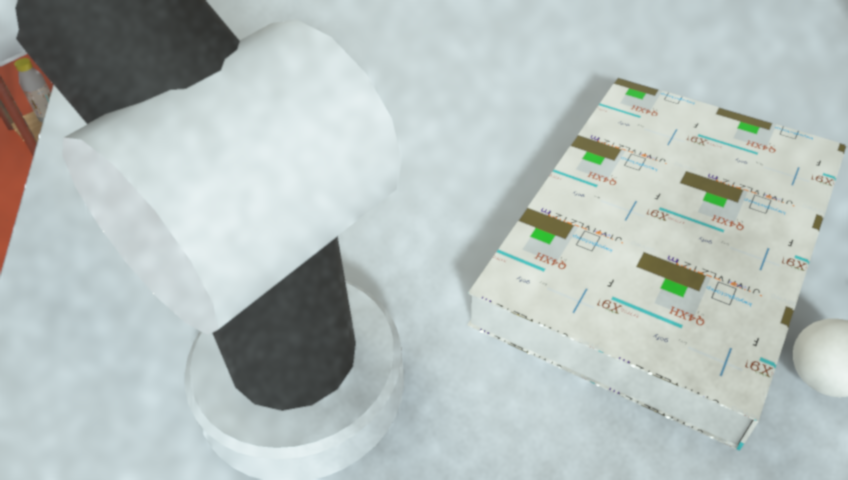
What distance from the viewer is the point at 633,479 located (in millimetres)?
381

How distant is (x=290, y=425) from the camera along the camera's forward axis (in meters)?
0.37

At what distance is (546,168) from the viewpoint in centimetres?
54.3

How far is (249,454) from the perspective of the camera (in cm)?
36.2

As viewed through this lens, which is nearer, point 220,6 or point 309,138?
point 309,138

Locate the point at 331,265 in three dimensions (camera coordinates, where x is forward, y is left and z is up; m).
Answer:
(0.326, 0.041, -0.011)

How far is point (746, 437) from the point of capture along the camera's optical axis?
1.244 ft

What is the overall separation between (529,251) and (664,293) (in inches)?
3.22

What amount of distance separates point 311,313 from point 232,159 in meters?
0.10

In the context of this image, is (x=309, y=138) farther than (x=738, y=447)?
No

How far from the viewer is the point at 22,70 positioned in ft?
4.94

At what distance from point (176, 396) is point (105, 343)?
65 mm

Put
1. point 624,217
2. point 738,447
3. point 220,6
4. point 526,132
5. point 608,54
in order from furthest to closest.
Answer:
point 220,6
point 608,54
point 526,132
point 624,217
point 738,447

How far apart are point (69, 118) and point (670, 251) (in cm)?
48.1

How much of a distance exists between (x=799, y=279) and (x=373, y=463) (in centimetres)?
26.6

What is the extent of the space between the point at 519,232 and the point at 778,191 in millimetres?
173

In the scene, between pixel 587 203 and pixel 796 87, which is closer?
pixel 587 203

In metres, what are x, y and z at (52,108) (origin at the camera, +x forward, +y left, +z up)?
(0.610, 0.311, 0.110)

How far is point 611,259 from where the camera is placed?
1.440 feet

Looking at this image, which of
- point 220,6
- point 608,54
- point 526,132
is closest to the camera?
point 526,132

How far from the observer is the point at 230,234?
25.1 centimetres

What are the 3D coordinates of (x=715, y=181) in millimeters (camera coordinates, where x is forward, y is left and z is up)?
(482, -192, 39)

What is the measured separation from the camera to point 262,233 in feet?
0.86
